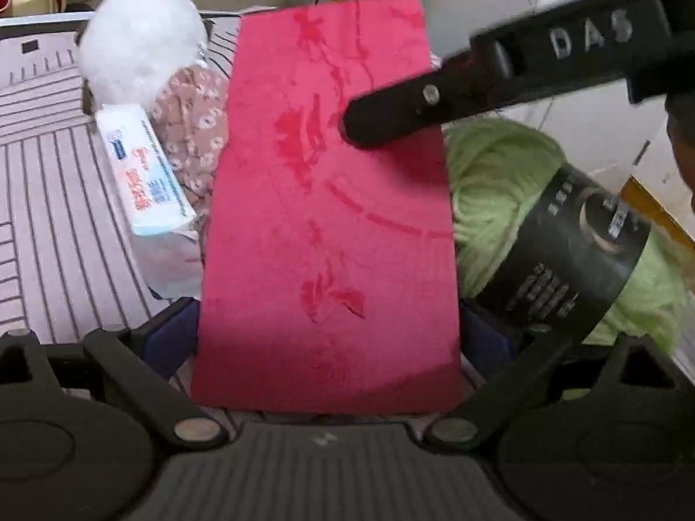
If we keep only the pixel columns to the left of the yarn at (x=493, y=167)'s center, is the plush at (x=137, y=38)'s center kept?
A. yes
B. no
A.
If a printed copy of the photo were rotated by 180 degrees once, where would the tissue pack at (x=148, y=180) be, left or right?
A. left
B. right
B.
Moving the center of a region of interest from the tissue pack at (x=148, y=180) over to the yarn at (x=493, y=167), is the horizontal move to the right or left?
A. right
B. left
A.
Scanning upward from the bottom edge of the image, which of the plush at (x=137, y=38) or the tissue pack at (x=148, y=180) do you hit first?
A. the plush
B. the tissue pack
B.
